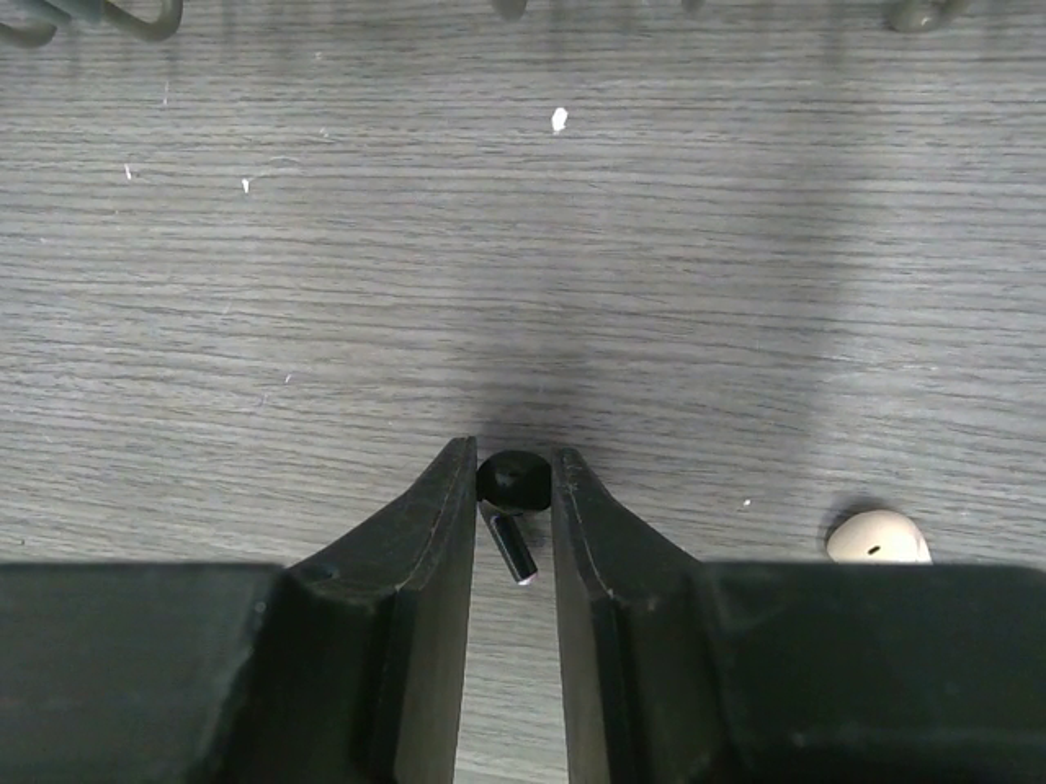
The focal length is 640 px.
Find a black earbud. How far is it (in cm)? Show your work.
Location: (514, 481)
Edge pixels: (513, 451), (513, 579)
Apparent span = 579 - 451 = 128 px
Real span ≈ 3.1 cm
Depth = focal length · real span / apparent span = 640 · 3.1 / 128 = 15.5 cm
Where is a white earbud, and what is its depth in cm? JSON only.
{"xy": [873, 538], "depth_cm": 13.1}
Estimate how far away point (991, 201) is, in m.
0.13
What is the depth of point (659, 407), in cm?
14.6
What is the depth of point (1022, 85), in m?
0.13
